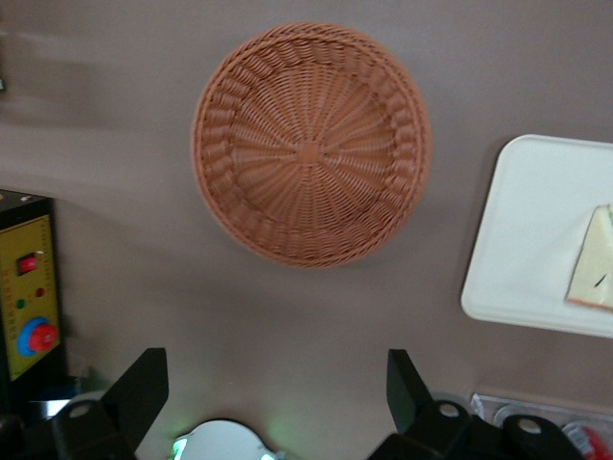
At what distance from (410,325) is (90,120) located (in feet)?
1.82

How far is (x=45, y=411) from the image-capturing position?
599 millimetres

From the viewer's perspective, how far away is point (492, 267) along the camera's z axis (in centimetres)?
53.1

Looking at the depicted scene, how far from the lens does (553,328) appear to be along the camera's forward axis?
0.55 m

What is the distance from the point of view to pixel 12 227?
496mm

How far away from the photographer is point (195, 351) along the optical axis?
62.6 cm

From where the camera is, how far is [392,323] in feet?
1.88

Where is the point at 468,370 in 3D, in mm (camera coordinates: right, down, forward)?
(257, 223, 586)

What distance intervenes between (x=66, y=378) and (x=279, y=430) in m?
0.39

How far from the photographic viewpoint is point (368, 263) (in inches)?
21.61

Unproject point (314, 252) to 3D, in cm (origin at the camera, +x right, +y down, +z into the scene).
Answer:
(1.1, 3.0, 51.0)

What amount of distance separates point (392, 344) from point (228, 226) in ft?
1.03

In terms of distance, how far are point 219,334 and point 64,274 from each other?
0.27 meters

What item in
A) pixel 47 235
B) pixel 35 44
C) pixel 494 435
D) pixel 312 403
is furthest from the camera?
pixel 312 403

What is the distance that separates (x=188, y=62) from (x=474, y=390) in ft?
2.13

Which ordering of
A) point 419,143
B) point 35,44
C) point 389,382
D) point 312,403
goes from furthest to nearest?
point 312,403, point 35,44, point 419,143, point 389,382

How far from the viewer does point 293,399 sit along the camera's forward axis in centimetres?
63.6

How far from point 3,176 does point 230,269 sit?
0.37m

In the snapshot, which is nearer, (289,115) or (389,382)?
(389,382)

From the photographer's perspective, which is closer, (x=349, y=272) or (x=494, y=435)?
(x=494, y=435)

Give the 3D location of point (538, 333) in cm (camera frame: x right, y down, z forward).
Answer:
(34.9, 15.5, 55.6)

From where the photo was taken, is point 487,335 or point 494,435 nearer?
point 494,435

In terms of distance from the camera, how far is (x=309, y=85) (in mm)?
474
